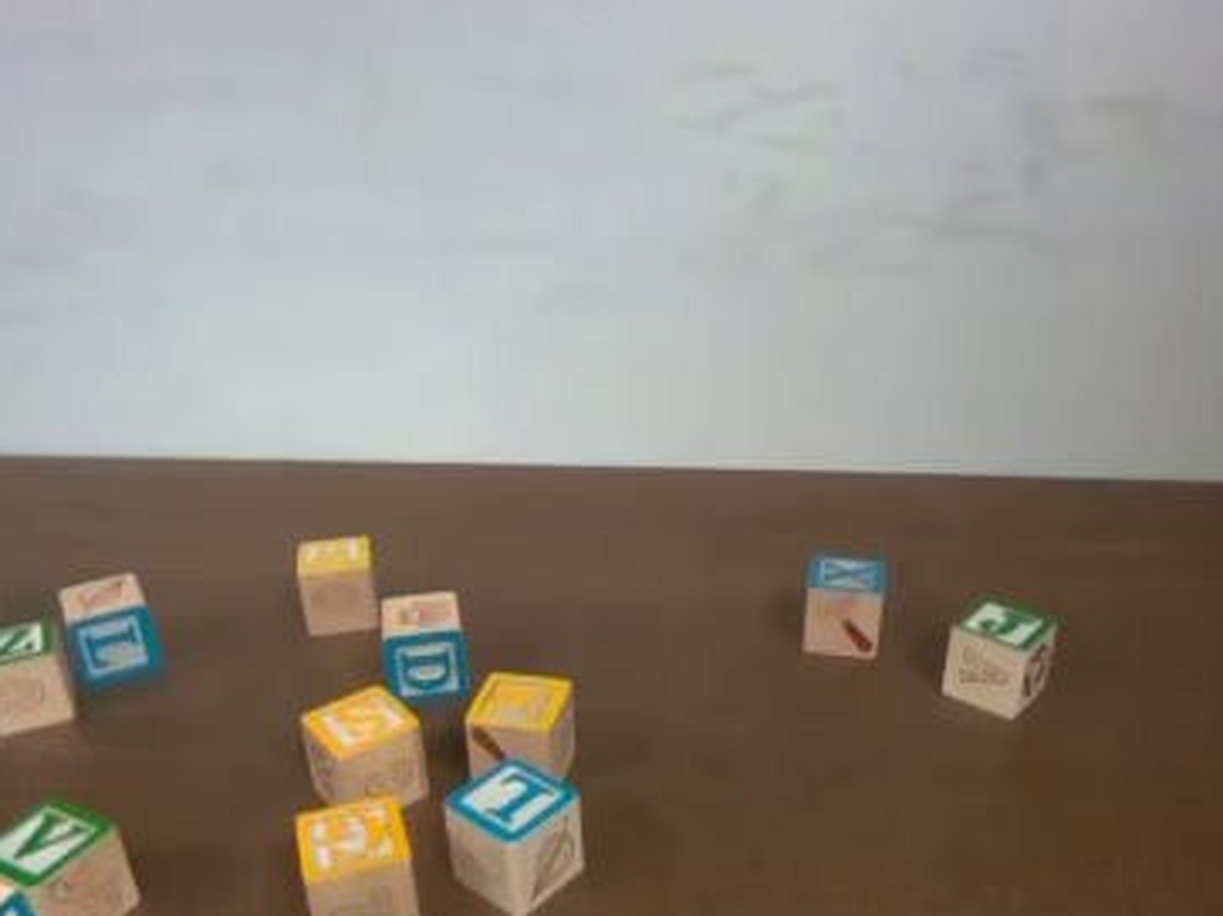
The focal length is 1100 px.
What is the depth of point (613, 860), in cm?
35.1
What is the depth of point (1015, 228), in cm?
54.5
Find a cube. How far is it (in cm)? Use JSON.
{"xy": [518, 809], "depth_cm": 32.6}
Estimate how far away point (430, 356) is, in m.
0.606
